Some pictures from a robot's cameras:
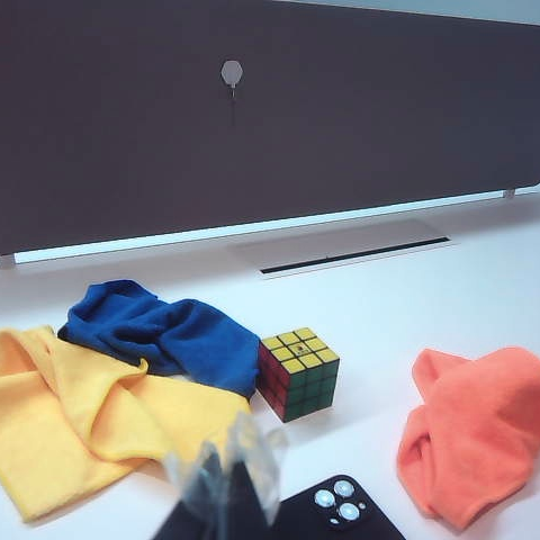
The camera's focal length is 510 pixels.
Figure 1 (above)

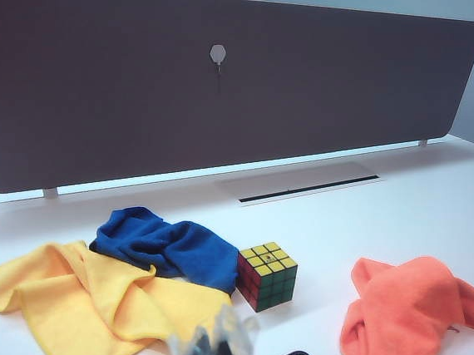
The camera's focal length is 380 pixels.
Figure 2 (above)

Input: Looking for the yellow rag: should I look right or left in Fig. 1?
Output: left
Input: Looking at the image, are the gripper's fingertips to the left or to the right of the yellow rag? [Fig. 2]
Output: right
